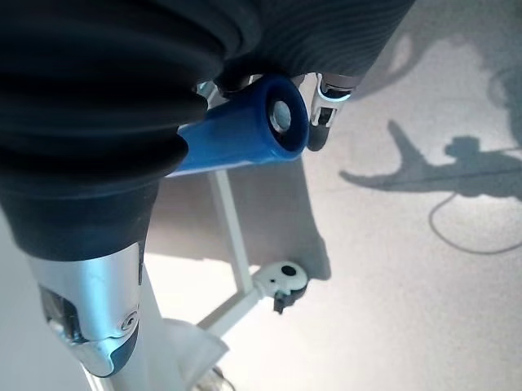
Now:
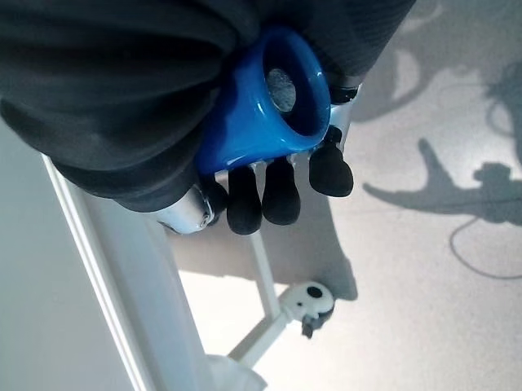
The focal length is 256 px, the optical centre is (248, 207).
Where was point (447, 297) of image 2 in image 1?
[415, 274]
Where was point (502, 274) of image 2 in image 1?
[468, 249]
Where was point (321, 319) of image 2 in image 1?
[293, 296]
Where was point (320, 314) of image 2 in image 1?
[292, 291]
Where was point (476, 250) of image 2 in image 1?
[444, 226]
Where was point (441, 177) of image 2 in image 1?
[413, 155]
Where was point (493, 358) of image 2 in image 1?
[460, 334]
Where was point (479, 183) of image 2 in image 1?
[451, 158]
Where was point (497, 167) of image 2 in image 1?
[466, 140]
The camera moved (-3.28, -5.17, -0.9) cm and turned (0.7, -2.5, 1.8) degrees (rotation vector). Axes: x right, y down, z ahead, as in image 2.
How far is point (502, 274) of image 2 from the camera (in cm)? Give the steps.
Same point in image 1: (468, 249)
Lens distortion: small
Corrected for the turn = (468, 249) rotated by (-0.7, 2.5, -1.8) degrees = (490, 247)
Shift in y = 247 - 274 = -27 px
Pixels from centre = 247 - 207 = 40 px
Depth = (focal length × move down - pixels from centre × move ahead) / shift = (256 × (-5.17) - 40 × (-0.9)) / (-27) = (-1323.52 - (-36)) / (-27) = -1287.52 / (-27) = 47.7 cm
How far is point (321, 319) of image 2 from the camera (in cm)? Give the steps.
Same point in image 1: (293, 296)
Lens distortion: small
Corrected for the turn = (293, 296) rotated by (-0.7, 2.5, -1.8) degrees = (308, 299)
Shift in y = 299 - 319 = -20 px
Pixels from centre = 299 - 207 = 92 px
Depth = (focal length × move down - pixels from centre × move ahead) / shift = (256 × (-5.17) - 92 × (-0.9)) / (-20) = (-1323.52 - (-82.8)) / (-20) = -1240.72 / (-20) = 62.0 cm
